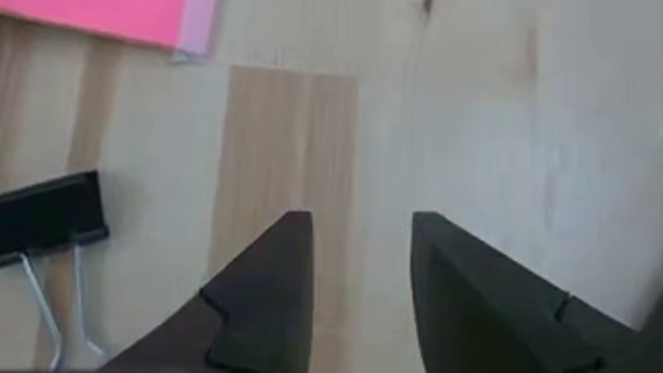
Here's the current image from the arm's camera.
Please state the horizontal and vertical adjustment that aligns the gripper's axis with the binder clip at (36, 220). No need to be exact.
Go 8cm left and 3cm down.

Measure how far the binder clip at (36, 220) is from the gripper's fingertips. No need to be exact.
The binder clip at (36, 220) is 11cm away.

